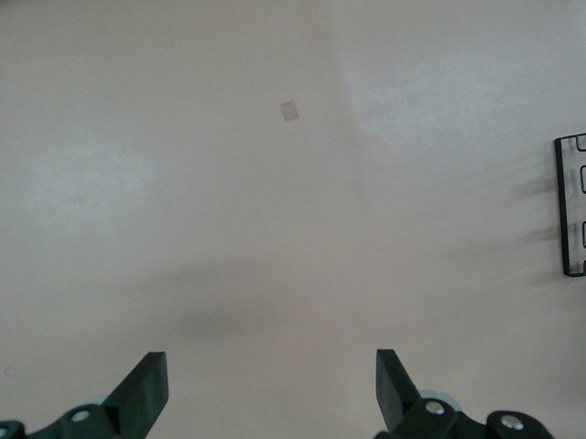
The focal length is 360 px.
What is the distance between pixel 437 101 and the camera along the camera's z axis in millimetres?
554

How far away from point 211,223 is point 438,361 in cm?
45.1

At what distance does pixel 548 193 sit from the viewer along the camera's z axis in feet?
1.848

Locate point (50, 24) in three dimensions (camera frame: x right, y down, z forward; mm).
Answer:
(-391, -318, 562)

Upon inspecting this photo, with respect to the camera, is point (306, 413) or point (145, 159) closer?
point (145, 159)

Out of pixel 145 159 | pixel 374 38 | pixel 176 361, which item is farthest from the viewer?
pixel 176 361

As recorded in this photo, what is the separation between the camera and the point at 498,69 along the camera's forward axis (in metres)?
0.545

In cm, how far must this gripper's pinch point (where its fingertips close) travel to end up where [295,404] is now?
52.8

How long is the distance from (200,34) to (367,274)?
1.543ft

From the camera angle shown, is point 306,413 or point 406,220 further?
point 306,413

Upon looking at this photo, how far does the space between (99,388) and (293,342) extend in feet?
1.197

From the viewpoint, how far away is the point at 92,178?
1.938 feet

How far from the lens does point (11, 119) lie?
584mm

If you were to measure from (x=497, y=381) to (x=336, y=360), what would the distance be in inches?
10.98

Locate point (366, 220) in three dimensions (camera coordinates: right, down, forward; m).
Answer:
(0.116, -0.004, 0.581)

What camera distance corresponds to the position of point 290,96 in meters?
0.562

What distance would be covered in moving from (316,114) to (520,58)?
1.064 feet

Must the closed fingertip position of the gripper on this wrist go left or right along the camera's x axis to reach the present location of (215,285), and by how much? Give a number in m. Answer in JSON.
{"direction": "left", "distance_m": 0.126}

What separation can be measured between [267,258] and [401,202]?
238 mm

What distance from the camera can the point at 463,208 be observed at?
22.52 inches

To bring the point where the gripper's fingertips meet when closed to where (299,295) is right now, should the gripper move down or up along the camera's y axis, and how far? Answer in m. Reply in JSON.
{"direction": "down", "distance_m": 0.060}

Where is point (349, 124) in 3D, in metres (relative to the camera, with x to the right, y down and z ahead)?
(0.085, -0.157, 0.564)

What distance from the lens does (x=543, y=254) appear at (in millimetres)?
575

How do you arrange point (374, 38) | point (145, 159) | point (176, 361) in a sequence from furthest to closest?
1. point (176, 361)
2. point (145, 159)
3. point (374, 38)

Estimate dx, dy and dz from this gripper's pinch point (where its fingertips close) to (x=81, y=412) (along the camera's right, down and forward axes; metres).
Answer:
(-0.053, -0.007, -0.061)

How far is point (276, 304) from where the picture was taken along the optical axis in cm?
60.4

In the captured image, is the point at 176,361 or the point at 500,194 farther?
the point at 176,361
